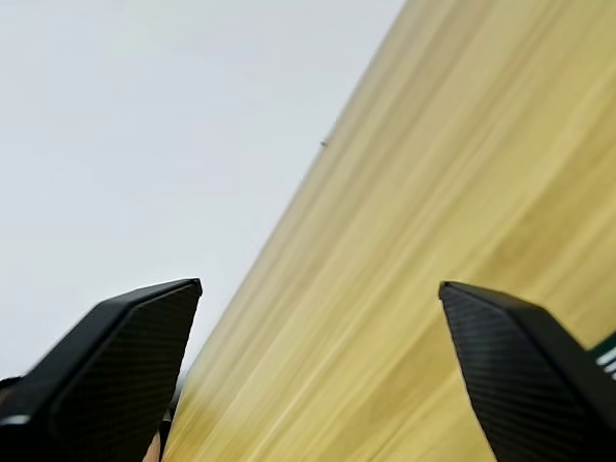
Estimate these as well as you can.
Q1. Assess if pixel (610, 170) is at a larger distance from the camera than pixel (119, 434). Return a boolean.
A1. True

Q2. What is the distance between the camera and pixel (191, 10)? Use a full sentence.
A2. Along the camera's viewing axis, pixel (191, 10) is 51.5 cm out.

Q3. Camera distance of pixel (256, 126)? Use a full sentence.
A3. Pixel (256, 126) lies at roughly 59.1 cm from the camera.

Q4. Could you estimate how far pixel (419, 281) is from the camera? Use a full sentence.
A4. The distance between the lens and pixel (419, 281) is 23.2 cm.

Q5. Check whether the distance from the camera to pixel (220, 101) exceeds 93 cm. Return a boolean.
A5. False

Q6. Quick one: depth of pixel (67, 165)? Use a full sentence.
A6. Pixel (67, 165) has a depth from the camera of 56.9 cm.

